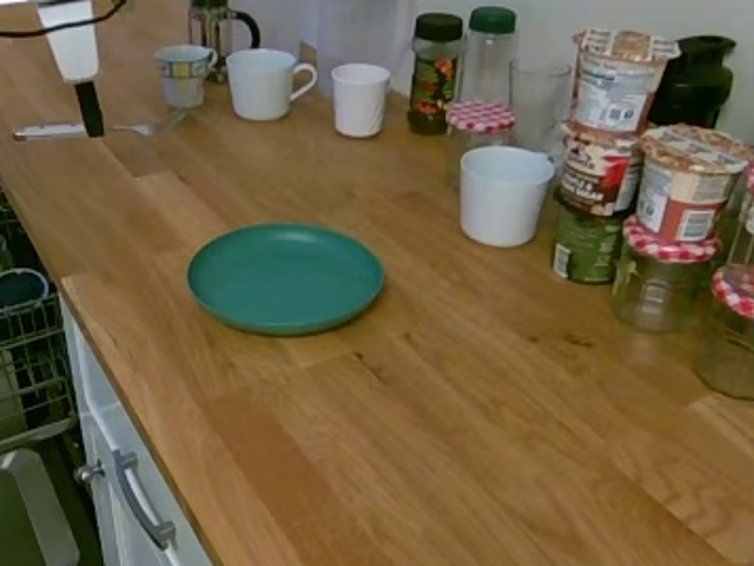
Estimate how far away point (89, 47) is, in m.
0.80
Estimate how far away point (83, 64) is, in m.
0.80
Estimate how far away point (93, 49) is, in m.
0.80
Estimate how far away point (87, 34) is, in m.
0.79
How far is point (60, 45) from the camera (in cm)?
78.8
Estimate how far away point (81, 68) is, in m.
0.80
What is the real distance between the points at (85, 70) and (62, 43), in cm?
3.4
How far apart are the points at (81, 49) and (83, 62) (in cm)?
1.2
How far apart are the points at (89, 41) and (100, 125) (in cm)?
15.6
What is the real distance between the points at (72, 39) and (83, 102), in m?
0.13
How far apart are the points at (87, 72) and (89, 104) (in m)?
0.11
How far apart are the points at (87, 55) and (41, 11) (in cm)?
5.7
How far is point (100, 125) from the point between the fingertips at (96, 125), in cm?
1.2
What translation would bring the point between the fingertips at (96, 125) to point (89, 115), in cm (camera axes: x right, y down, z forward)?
-0.2, -0.7, -2.3
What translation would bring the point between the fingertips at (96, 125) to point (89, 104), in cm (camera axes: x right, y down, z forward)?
0.0, -1.7, -3.3
